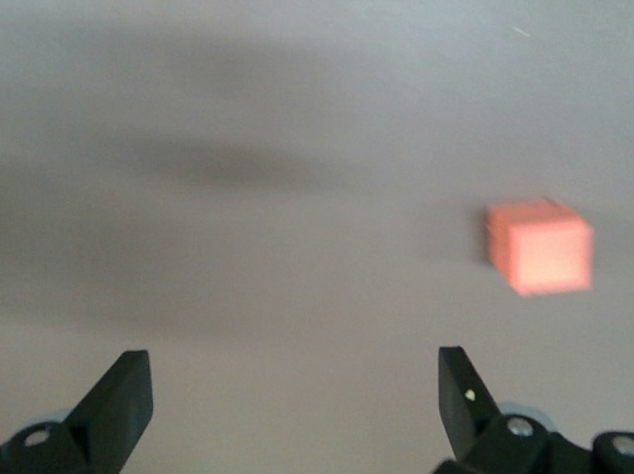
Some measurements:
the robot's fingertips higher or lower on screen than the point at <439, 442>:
higher
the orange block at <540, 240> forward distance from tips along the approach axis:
24.0 cm
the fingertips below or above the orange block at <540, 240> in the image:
below
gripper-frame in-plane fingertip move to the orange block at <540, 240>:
right 19.0 cm, down 2.2 cm
